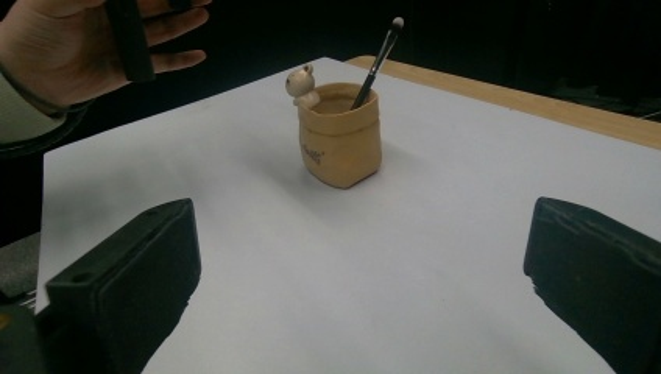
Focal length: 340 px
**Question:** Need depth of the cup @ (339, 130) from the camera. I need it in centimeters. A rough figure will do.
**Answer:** The cup @ (339, 130) appears at a camera distance of 29 centimeters.

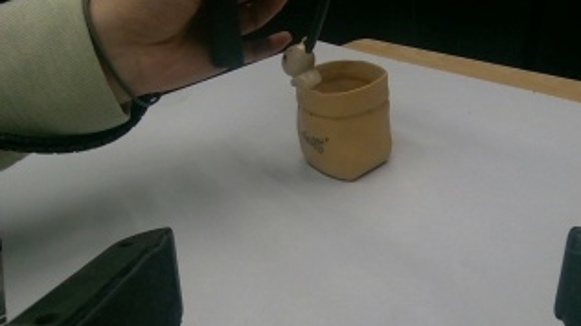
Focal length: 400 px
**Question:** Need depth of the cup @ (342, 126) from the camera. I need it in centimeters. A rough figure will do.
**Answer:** The cup @ (342, 126) appears at a camera distance of 31 centimeters.

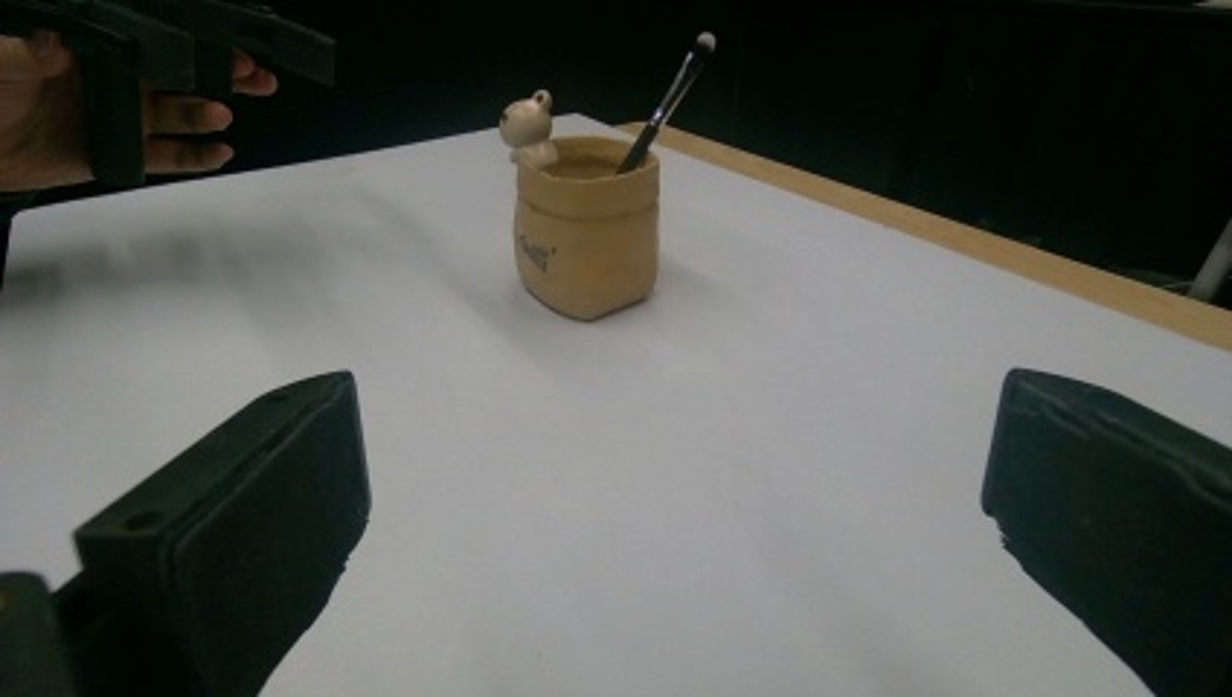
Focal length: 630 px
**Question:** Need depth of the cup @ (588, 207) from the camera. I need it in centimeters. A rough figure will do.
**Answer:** The cup @ (588, 207) appears at a camera distance of 30 centimeters.

